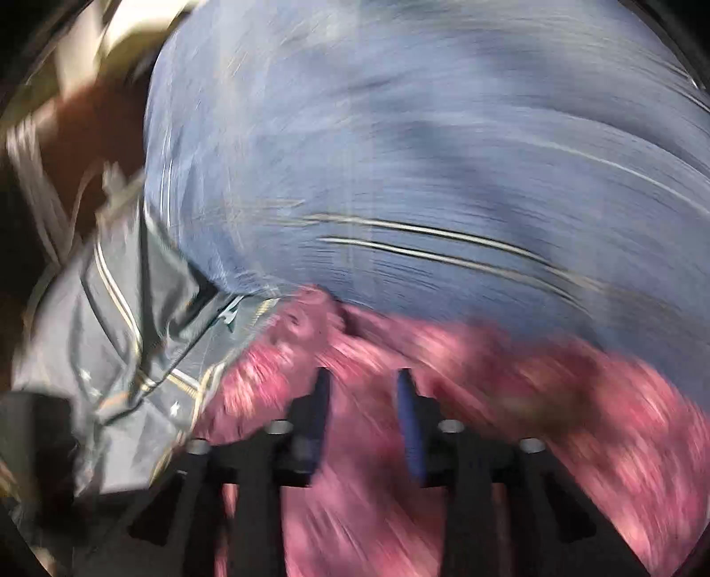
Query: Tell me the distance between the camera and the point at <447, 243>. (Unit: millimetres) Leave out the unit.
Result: 140
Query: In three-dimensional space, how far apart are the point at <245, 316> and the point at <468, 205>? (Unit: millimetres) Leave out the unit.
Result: 233
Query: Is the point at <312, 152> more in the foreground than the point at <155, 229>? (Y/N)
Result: Y.
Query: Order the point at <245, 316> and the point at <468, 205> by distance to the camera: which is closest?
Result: point at <468, 205>
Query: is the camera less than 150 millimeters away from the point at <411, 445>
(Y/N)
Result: Y.
